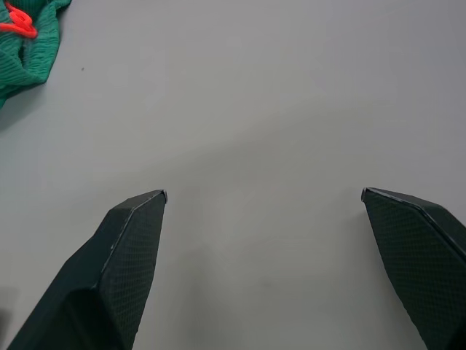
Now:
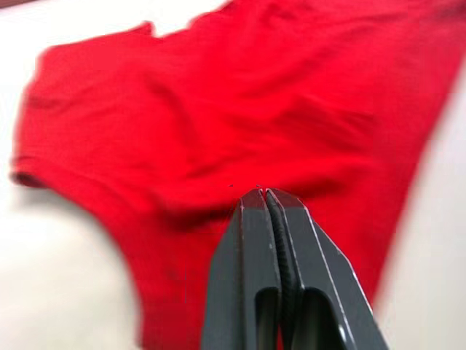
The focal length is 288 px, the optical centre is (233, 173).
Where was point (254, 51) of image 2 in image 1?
out of view
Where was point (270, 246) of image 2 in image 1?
on the gripper
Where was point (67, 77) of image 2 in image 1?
out of view
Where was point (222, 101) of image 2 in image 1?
out of view
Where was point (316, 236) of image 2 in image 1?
on the gripper
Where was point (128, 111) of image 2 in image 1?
out of view
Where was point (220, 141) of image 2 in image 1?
out of view
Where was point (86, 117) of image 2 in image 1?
out of view
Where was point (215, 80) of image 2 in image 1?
out of view
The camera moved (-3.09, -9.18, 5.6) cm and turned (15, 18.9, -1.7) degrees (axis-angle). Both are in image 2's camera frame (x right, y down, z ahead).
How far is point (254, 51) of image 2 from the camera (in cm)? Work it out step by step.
In image 1: out of view, so can't triangulate
Depth ≈ 27.8 cm
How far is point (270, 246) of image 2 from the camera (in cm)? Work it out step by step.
In image 1: it moves with the camera, so can't triangulate
Depth ≈ 6.3 cm
